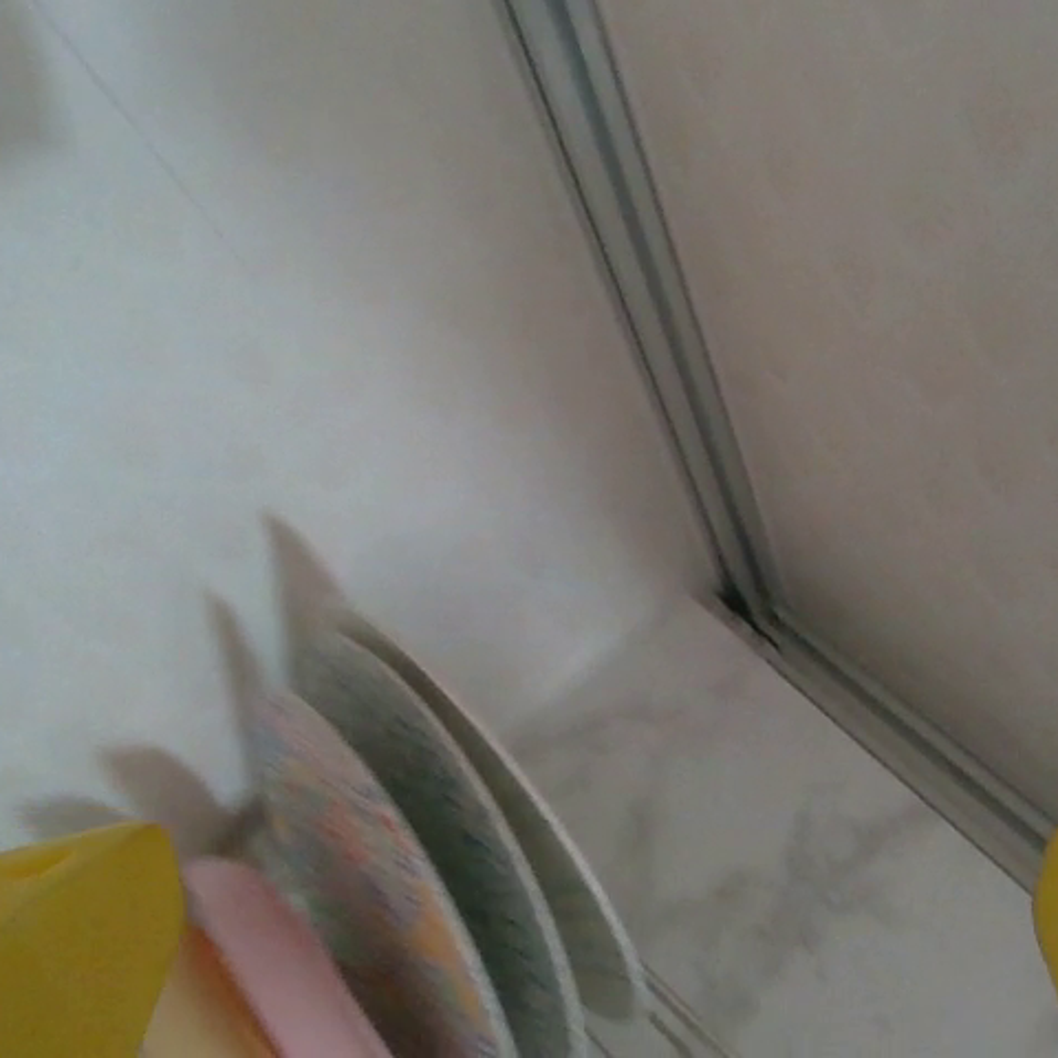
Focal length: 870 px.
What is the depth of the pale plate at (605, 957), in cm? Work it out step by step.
Actual size ≈ 19.0 cm
Opposite edges: (398, 646), (640, 1014)
Apparent size = sqrt((640 - 398)^2 + (1014 - 646)^2) = 440 px
Depth = focal length * actual size / apparent size = 870 * 19.0 / 440 = 37.6 cm
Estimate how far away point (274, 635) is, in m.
0.475
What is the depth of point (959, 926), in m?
0.452
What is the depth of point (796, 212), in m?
0.348
